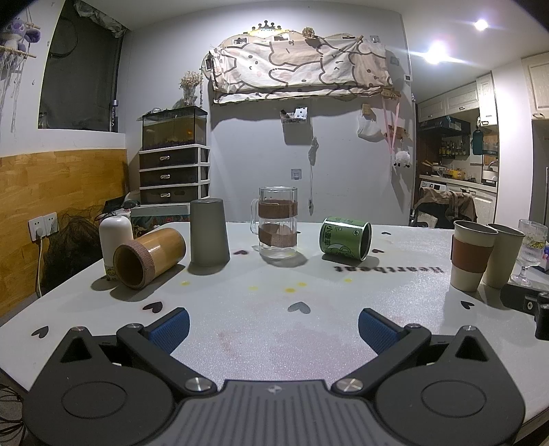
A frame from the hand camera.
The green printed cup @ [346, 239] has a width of 6.9 cm.
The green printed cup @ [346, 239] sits 44.7 cm from the camera.
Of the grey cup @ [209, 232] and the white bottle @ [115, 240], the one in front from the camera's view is the white bottle.
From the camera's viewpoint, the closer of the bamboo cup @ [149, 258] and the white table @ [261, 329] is the white table.
